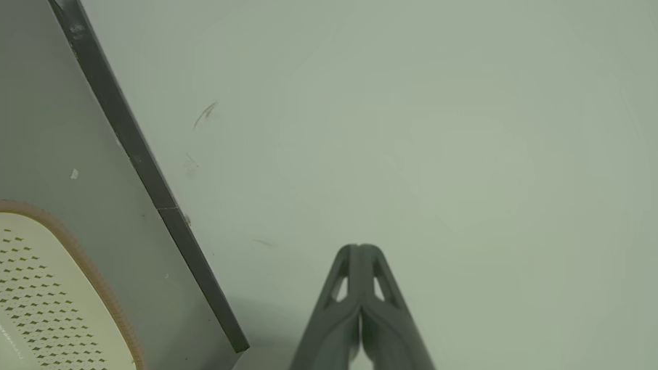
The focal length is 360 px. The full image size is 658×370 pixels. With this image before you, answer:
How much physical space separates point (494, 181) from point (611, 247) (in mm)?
239

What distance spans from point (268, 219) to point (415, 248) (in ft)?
0.915

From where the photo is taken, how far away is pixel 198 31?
0.541 metres

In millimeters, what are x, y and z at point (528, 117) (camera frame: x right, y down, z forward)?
(286, -98, 487)

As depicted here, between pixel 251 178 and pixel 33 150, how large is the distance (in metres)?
0.301

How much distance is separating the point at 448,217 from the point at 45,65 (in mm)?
655

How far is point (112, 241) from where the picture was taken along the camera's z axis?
1.989 feet

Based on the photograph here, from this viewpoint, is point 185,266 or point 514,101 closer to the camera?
point 514,101

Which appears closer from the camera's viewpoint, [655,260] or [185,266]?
[655,260]

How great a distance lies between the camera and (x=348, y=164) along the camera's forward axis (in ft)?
1.937

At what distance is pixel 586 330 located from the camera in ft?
2.056

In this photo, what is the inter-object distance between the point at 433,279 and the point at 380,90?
37.4 centimetres

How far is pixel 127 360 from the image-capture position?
43.6 centimetres

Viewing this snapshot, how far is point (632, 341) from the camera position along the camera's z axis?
0.613m

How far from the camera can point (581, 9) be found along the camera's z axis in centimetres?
40.9

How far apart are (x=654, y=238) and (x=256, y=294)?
75.6cm

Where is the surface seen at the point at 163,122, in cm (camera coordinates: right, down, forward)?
(-27.6, -10.5, 62.4)

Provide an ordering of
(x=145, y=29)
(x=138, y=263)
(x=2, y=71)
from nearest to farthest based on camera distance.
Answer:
(x=2, y=71)
(x=145, y=29)
(x=138, y=263)

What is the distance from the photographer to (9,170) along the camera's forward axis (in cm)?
47.2

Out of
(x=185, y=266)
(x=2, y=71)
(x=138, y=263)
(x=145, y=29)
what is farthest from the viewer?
(x=185, y=266)

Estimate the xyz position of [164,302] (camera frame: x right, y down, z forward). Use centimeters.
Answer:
(-31.3, 22.5, 69.3)

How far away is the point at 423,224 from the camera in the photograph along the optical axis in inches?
24.11

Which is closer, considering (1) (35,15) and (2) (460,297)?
(1) (35,15)
